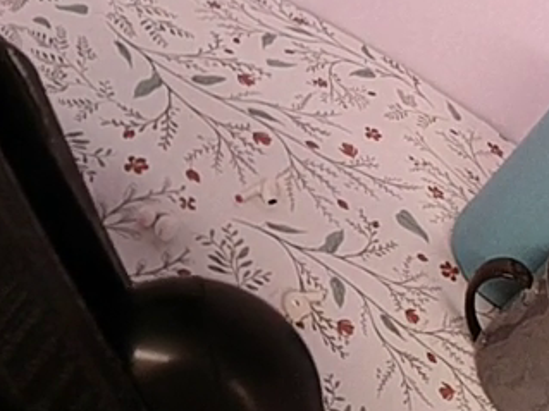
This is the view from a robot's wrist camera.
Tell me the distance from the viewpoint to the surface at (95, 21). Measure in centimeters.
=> approx. 49.4 cm
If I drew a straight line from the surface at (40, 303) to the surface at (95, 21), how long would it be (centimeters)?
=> approx. 49.0 cm
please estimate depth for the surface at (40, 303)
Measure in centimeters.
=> approx. 5.7 cm
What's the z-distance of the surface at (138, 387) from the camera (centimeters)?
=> approx. 7.1 cm
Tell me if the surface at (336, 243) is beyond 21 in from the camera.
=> nope
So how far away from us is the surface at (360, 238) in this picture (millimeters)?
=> approx. 410 mm
